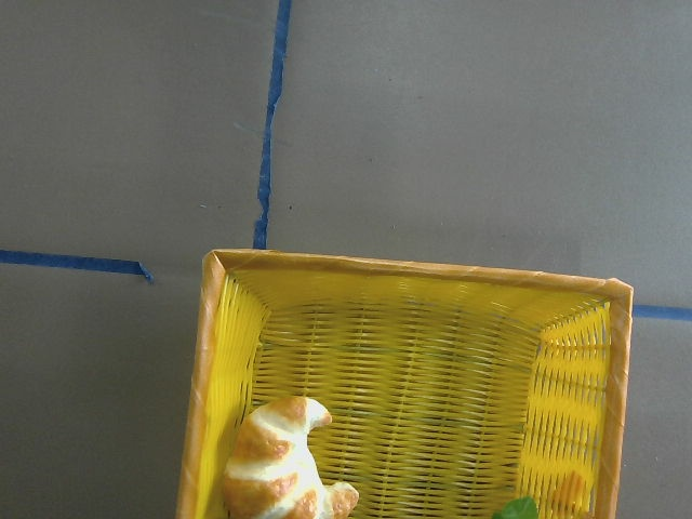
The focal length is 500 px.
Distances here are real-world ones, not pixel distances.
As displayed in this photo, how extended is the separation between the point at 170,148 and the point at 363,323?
0.202 metres

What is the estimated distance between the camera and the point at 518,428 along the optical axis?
38.7cm

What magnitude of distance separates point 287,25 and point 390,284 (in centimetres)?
22.5

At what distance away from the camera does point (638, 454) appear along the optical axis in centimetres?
39.9

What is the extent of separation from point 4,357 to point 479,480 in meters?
0.370

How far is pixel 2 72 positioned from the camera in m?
0.383

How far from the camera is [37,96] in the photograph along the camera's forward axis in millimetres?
384

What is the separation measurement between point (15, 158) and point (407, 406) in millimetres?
353

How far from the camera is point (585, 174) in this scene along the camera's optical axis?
1.339 ft

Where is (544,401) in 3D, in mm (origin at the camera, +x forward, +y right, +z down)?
(379, 149, 109)

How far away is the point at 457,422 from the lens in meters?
0.381

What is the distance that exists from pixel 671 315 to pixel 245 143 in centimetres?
37.1

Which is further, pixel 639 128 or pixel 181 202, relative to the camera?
pixel 639 128

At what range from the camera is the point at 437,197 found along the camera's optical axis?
0.400 meters

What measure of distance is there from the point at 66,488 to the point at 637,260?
0.479 metres

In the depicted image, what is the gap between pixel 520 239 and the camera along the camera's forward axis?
0.402 metres

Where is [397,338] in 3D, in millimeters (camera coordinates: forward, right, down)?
(383, 38, 62)

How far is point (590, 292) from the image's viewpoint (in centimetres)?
33.8

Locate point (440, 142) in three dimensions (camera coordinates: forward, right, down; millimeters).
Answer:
(402, 75, -93)
